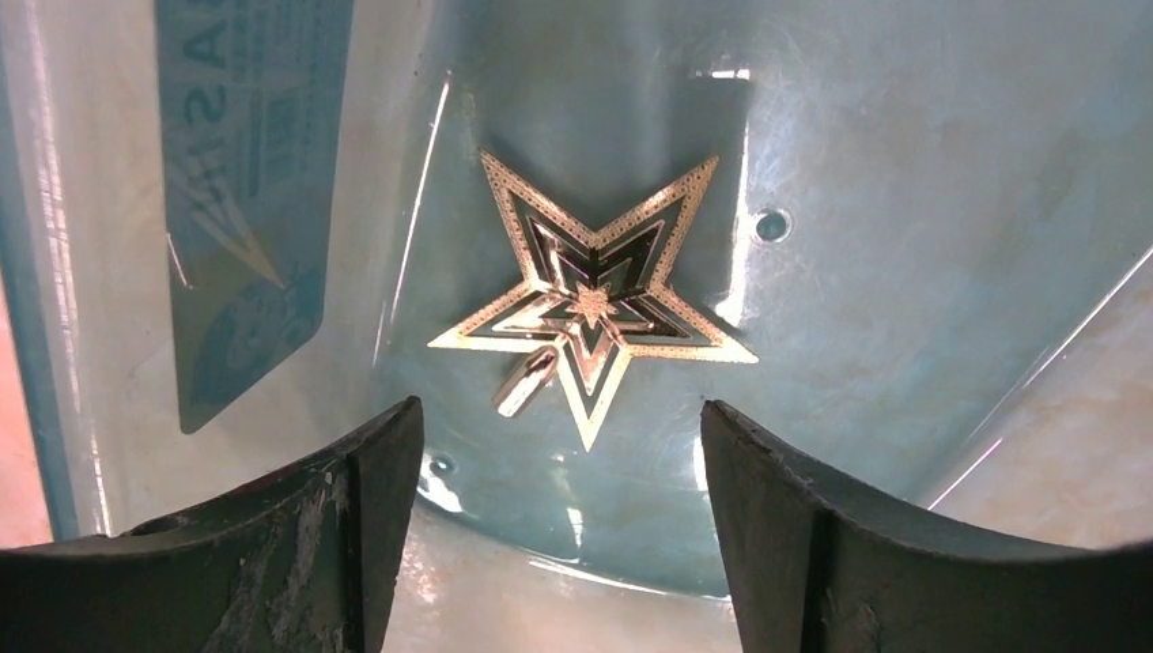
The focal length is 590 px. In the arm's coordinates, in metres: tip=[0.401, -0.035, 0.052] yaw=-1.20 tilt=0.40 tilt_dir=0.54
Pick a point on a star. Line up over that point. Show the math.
Star: pixel (594, 305)
Spot straight below the gripper: (570, 348)
Gap right in the image ≈ 0.006 m
Gap up in the image ≈ 0.016 m
Image right, in the arm's axes = (cos(yaw), sin(yaw)) = (cos(-1.20), sin(-1.20)) = (0.362, -0.932)
Image up, in the arm's axes = (-sin(yaw), cos(yaw)) = (0.932, 0.362)
Move = gap right * image right + gap up * image up = 0.006 * (0.362, -0.932) + 0.016 * (0.932, 0.362) = (0.017, 0.000) m
Goal = tip + move = (0.401, -0.035) + (0.017, 0.000) = (0.418, -0.035) m
Distance to move = sqrt(0.017^2 + 0.000^2) = 0.017 m
Lined up before moving (within 0.02 m)? 0.017 < 0.02, so yes
